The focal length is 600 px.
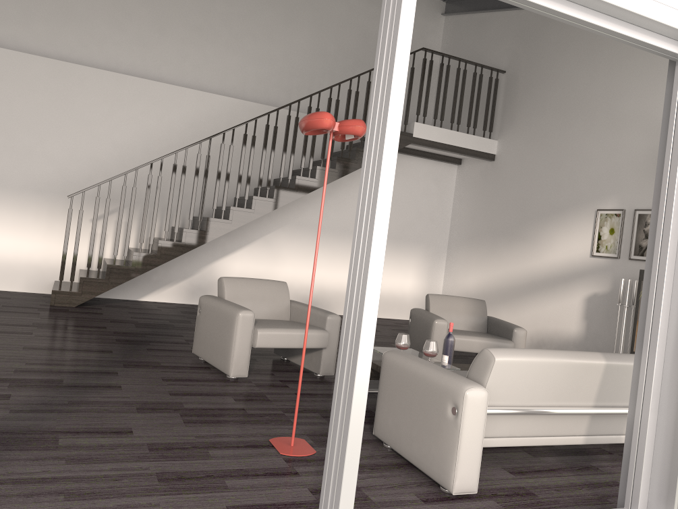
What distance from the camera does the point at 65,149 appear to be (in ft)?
25.2

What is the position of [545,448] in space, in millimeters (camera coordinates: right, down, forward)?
(1305, 1224, 3830)

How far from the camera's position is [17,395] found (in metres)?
3.55

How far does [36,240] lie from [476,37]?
750 centimetres

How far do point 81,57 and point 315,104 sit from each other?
3.67 meters

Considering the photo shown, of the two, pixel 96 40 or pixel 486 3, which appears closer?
pixel 96 40

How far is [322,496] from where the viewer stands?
7.08 ft

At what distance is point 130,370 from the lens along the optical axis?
4449 millimetres

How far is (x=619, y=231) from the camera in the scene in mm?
6976

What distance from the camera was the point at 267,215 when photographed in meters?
8.85

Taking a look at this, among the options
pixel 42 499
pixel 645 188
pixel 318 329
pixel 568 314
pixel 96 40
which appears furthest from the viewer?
pixel 96 40

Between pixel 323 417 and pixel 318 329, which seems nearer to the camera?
pixel 323 417

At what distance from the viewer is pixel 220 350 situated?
465cm

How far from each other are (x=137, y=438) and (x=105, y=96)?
5979 millimetres

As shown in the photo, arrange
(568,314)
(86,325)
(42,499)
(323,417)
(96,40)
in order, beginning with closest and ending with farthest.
1. (42,499)
2. (323,417)
3. (86,325)
4. (568,314)
5. (96,40)

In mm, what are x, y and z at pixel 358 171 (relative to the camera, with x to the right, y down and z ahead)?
(309, -1316, 9395)

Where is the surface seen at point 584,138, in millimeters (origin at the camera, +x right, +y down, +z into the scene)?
(3145, -1482, 7611)

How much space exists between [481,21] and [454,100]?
202 centimetres

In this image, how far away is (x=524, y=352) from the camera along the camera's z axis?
298 cm

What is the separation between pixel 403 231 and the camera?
980 centimetres

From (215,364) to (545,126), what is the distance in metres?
5.88

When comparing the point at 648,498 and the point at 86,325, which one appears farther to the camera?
the point at 86,325

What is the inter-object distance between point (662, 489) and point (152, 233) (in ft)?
19.7
